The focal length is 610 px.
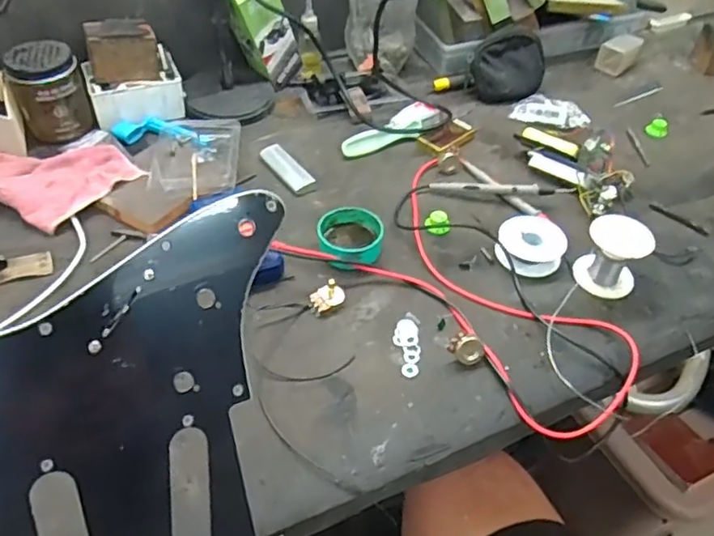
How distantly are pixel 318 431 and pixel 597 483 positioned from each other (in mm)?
856

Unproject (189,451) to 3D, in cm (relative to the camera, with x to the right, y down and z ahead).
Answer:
(-8.3, 9.1, 30.1)

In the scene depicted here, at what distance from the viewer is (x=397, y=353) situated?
0.503 meters

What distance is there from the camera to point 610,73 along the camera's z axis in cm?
84.5

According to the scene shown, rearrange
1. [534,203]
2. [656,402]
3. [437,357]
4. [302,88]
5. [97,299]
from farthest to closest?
1. [656,402]
2. [302,88]
3. [534,203]
4. [437,357]
5. [97,299]

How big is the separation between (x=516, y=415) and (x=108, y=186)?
0.444 meters

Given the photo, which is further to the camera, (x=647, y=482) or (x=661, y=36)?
(x=661, y=36)

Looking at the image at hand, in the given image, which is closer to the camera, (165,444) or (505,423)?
(165,444)

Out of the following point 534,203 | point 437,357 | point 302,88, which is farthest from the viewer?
point 302,88

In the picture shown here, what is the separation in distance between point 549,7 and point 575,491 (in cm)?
83.3

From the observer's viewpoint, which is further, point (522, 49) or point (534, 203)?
point (522, 49)

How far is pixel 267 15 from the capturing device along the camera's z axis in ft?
2.323

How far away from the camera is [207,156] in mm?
656

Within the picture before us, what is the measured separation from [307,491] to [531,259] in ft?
0.984

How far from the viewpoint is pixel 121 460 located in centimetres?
28.6

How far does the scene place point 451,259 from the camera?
582 millimetres

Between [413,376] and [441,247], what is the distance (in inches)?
6.07

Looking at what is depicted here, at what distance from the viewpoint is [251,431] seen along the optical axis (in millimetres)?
443

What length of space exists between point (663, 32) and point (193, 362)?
91.8 centimetres

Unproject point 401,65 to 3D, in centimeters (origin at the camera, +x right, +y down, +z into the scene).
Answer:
(6.0, -27.6, 82.6)

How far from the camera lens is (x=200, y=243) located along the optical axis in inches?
12.16

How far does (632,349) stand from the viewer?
1.651ft

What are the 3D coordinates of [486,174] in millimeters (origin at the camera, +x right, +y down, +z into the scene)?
(143, -103, 670)
